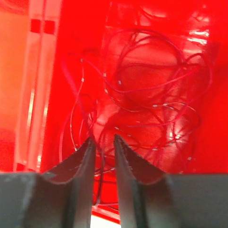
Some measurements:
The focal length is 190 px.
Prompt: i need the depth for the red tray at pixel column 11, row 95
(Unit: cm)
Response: I'd estimate 19.5 centimeters.

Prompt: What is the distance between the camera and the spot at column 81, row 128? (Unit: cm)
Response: Close to 15.8 centimeters.

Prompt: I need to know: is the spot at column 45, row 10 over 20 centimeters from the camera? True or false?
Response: False

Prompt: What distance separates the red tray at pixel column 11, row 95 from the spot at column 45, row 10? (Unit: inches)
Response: approx 5.0 inches

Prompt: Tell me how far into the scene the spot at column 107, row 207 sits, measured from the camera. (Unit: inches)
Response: About 6.0 inches.

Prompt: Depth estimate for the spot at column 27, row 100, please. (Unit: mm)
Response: It's about 107 millimeters away.

